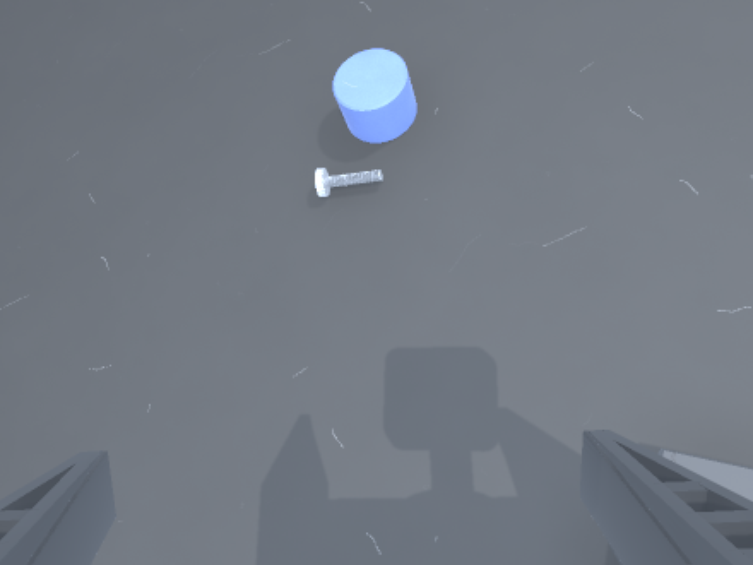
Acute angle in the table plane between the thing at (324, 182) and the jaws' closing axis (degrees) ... 4 degrees
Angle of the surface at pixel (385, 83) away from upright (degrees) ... 90 degrees
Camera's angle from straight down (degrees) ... 28 degrees
